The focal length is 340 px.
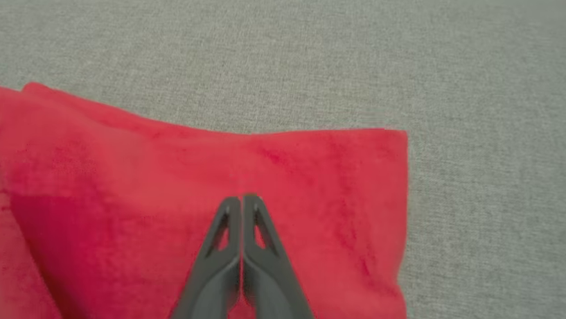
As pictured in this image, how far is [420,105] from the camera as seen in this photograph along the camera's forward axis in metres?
0.22

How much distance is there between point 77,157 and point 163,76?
98mm

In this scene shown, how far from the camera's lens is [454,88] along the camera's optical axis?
0.745 feet

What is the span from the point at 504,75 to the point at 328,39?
0.371ft

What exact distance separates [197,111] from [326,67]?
0.290 ft

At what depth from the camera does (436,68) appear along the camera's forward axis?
23.7 centimetres

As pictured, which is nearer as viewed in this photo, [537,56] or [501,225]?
[501,225]

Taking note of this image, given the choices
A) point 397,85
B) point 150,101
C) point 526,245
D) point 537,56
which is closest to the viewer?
point 526,245

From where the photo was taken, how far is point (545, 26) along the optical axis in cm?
28.1

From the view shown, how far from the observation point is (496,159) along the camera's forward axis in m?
0.20

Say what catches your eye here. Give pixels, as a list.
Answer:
- rough red rectangle (118, 193)

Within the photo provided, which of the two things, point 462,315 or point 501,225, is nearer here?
point 462,315

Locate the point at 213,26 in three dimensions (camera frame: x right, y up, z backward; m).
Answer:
(-0.051, 0.097, -0.248)

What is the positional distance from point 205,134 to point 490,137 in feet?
0.51

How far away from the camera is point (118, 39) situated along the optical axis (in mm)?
232

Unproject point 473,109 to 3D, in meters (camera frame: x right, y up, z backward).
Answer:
(0.110, 0.028, -0.218)

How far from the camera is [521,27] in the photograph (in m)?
0.28

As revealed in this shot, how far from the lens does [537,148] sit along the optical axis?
0.21 meters
